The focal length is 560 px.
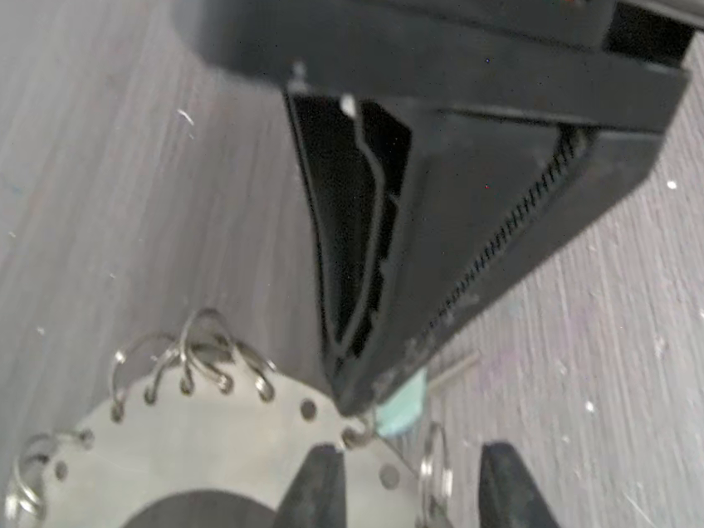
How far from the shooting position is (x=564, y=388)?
0.553 feet

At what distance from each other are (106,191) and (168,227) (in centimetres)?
4.4

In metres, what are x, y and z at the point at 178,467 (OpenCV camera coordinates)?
(-0.054, 0.059, 0.200)

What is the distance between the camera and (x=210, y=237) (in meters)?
0.23

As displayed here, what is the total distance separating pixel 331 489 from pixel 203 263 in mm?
157

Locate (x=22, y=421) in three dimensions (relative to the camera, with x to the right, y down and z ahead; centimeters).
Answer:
(-12.0, 5.1, 23.2)

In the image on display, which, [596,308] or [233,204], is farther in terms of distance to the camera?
[233,204]

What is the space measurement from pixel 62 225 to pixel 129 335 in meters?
0.07

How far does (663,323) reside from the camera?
16.5 centimetres

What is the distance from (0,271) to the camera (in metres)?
0.27

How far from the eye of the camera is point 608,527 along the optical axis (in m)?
0.15

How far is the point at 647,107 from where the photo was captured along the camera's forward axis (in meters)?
0.07

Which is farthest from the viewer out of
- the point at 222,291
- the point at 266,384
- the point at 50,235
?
the point at 50,235

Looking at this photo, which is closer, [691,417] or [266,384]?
[691,417]

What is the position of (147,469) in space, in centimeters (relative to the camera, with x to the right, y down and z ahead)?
(-6.5, 6.0, 20.4)

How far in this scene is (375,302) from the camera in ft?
0.33

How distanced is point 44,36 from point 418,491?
0.32 metres

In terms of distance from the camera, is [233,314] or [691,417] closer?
[691,417]

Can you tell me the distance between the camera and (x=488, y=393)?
0.576ft

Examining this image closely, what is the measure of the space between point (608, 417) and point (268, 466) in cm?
10.4

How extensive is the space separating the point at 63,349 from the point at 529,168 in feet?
0.72

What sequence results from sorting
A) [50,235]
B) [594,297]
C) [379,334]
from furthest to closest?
[50,235] → [594,297] → [379,334]

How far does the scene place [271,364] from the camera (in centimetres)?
20.4
